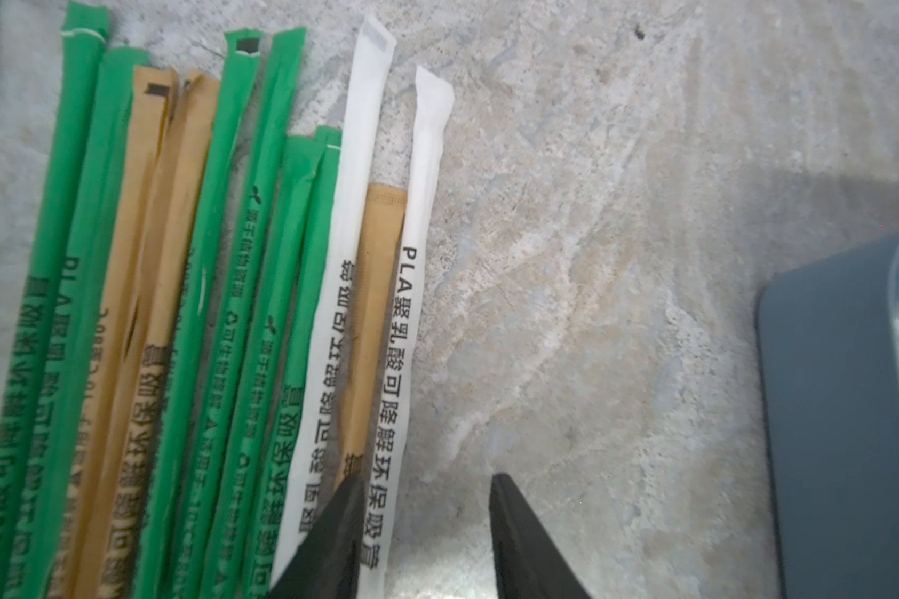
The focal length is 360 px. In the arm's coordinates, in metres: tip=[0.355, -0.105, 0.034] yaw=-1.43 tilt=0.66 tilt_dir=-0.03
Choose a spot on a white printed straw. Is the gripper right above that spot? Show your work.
White printed straw: at (405, 346)
Where the gripper would land: (423, 465)
Gap right in the picture: about -0.005 m
Gap up in the picture: about 0.035 m
Picture right, in the arm's axes = (cos(yaw), sin(yaw)) = (cos(-1.43), sin(-1.43)) = (0.140, -0.990)
Picture up, in the arm's axes = (-sin(yaw), cos(yaw)) = (0.990, 0.140)
Move = gap right * picture right + gap up * picture up = -0.005 * (0.140, -0.990) + 0.035 * (0.990, 0.140) = (0.034, 0.010) m
New position = tip + move = (0.355, -0.105) + (0.034, 0.010) = (0.389, -0.095) m
Length of the move = sqrt(0.034^2 + 0.010^2) = 0.035 m
Lined up (within 0.02 m)? 0.035 >= 0.02, so no
